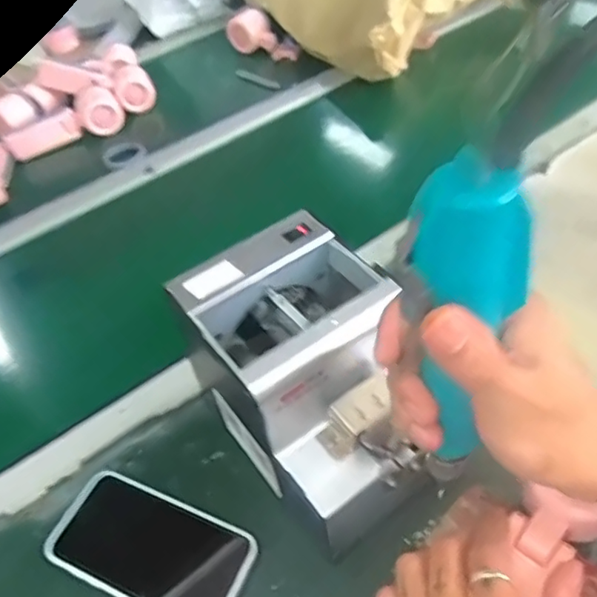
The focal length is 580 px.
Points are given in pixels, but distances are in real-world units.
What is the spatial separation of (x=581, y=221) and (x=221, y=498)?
445 millimetres

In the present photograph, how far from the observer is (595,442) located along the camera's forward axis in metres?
0.263

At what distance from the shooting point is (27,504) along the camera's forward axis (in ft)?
1.514

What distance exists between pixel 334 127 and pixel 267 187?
0.136 metres

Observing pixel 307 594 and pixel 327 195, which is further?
pixel 327 195

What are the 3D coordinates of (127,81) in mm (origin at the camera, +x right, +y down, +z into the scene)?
(-259, -327, 890)

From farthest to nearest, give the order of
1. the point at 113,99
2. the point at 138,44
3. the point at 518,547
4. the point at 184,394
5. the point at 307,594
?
the point at 138,44, the point at 113,99, the point at 184,394, the point at 307,594, the point at 518,547

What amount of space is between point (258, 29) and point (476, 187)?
0.870 meters

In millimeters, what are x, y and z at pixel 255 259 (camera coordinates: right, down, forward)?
(-31, -27, 415)

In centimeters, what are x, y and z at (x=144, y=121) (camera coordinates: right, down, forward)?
(-23.9, -27.5, 91.7)

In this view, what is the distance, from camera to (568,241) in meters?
0.580

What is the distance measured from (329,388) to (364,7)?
672 mm

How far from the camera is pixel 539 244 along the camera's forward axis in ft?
1.900

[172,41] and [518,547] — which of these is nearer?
[518,547]

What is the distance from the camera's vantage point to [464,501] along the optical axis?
15.11 inches

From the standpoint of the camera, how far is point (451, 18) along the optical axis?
905 millimetres

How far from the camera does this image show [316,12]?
2.965ft

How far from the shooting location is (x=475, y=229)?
0.711 feet

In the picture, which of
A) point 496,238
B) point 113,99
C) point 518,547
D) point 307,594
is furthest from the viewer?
point 113,99

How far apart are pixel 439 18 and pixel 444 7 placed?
0.019 meters

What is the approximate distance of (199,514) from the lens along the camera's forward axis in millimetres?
434

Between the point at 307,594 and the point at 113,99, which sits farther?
the point at 113,99

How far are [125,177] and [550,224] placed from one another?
0.532 metres
